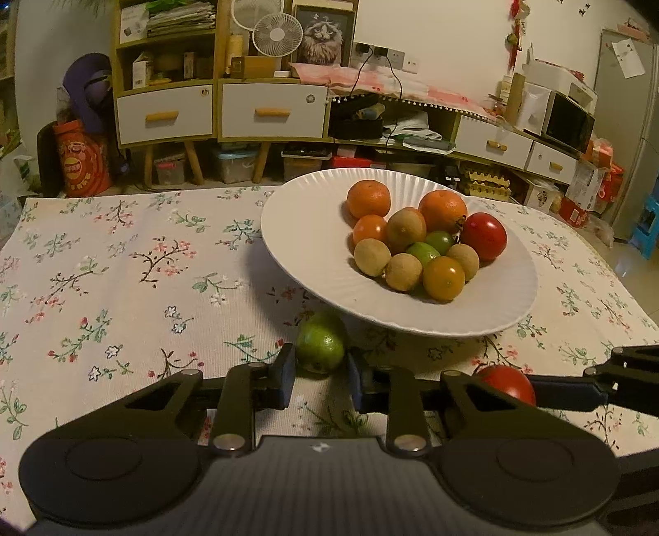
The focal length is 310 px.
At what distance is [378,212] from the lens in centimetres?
24.2

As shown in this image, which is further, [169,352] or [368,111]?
[368,111]

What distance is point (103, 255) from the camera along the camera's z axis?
0.700 ft

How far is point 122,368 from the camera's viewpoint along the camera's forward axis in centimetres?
14.2

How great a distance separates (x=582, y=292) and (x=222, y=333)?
34.4 cm

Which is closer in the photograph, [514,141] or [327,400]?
[327,400]

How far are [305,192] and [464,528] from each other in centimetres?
24.6

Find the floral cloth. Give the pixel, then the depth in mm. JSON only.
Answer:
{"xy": [124, 268], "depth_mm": 201}

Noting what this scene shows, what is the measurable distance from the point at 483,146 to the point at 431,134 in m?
0.26

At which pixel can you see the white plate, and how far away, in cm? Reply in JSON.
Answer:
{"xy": [297, 223], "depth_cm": 22.3}

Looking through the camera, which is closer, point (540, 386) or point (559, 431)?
point (559, 431)

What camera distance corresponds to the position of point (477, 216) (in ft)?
0.69

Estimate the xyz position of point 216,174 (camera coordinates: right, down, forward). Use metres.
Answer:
(-0.407, -0.426, 1.109)

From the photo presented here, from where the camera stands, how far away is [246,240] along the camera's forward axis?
245mm

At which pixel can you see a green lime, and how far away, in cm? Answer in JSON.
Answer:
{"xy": [321, 349], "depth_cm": 14.7}

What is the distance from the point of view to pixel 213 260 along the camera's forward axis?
0.22 m

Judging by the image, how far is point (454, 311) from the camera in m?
0.17

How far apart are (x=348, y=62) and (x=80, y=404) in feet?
4.49

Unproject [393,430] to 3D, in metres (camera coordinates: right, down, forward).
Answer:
(0.017, 0.034, 0.064)

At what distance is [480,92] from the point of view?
46.04 inches
